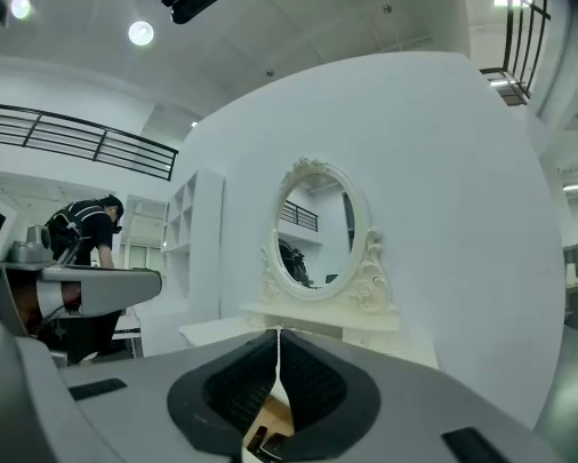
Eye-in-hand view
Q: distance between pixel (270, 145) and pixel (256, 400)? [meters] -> About 1.348 meters.
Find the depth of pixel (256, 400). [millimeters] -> About 69 millimeters.
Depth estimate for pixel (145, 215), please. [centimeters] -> About 337.5 centimeters.
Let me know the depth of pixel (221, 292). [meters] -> About 1.266 meters.
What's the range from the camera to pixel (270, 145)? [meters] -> About 1.201 meters.
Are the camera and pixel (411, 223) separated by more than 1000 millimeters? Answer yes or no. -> No.
